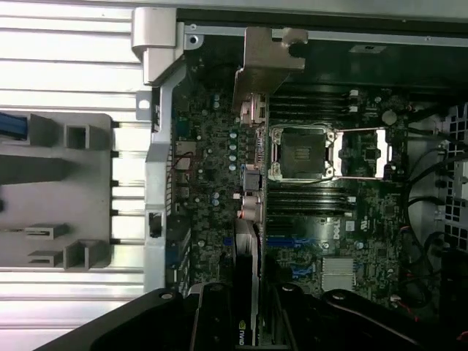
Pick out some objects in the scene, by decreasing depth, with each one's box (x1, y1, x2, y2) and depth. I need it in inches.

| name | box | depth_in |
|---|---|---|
| black cable | [407, 196, 445, 206] | 15.6 |
| black cable | [423, 231, 445, 254] | 15.6 |
| black cable | [407, 100, 458, 124] | 15.5 |
| green motherboard | [173, 75, 410, 305] | 15.0 |
| black cable | [399, 270, 441, 285] | 15.0 |
| silver heatsink | [322, 258, 355, 292] | 15.0 |
| black cable | [407, 228, 434, 274] | 14.9 |
| blue plastic part | [292, 265, 313, 279] | 14.8 |
| black cable | [399, 278, 433, 309] | 14.8 |
| CPU socket | [268, 124, 392, 183] | 14.8 |
| black cable | [407, 127, 468, 150] | 14.5 |
| blue plastic part | [176, 120, 191, 138] | 14.3 |
| blue plastic part | [165, 247, 179, 267] | 10.4 |

